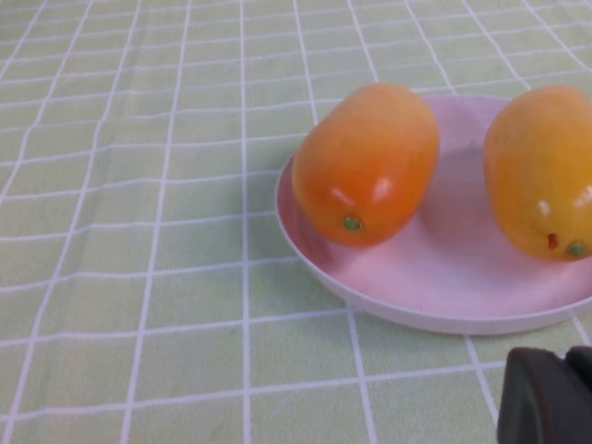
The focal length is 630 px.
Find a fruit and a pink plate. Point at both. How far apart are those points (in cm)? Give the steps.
Fruit: pixel (364, 163), depth ≈ 28.6 cm
Pink plate: pixel (448, 276), depth ≈ 30.3 cm
Difference in the image plane ≈ 6.6 cm
Depth difference = 30.3 - 28.6 = 1.7 cm
Distance = √(difference in the image plane² + depth difference²) = √(6.6² + 1.7²) = 6.8 cm
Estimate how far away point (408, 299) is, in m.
0.293
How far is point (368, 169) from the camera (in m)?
0.284
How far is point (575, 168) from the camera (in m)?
0.272
